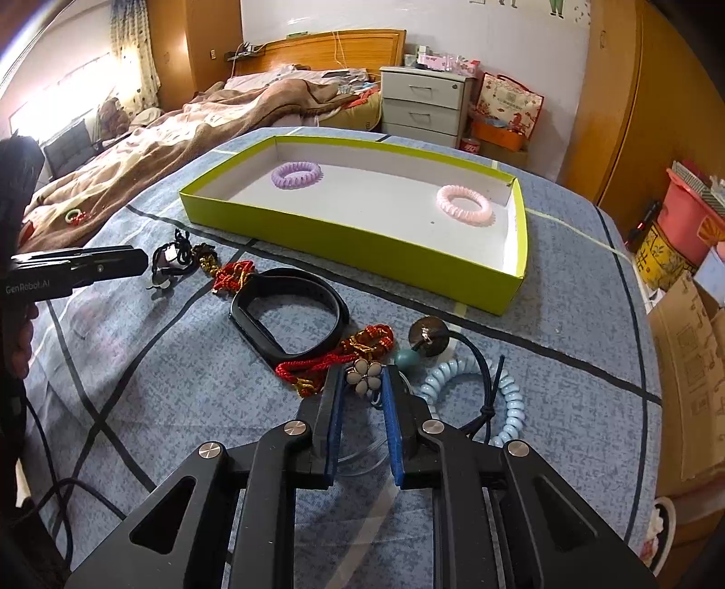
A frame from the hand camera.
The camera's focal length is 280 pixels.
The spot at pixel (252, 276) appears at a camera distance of 155 mm.
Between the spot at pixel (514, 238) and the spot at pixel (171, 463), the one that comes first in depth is the spot at pixel (171, 463).
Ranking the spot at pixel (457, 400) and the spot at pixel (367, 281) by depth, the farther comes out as the spot at pixel (367, 281).
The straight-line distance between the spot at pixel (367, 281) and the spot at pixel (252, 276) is 69 mm.
